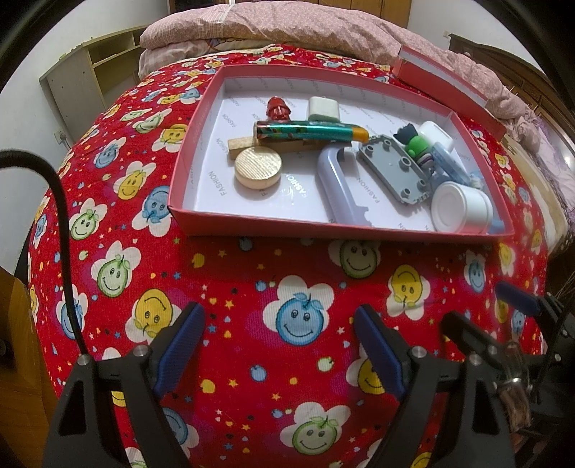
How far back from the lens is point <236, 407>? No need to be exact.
Approx. 0.10 metres
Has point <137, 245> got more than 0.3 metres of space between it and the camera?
No
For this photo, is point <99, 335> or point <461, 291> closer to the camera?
Point <99, 335>
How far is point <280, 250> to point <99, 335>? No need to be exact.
Approx. 0.13 metres
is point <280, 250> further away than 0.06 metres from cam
Yes
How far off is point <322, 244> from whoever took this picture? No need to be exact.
Approx. 0.13 metres
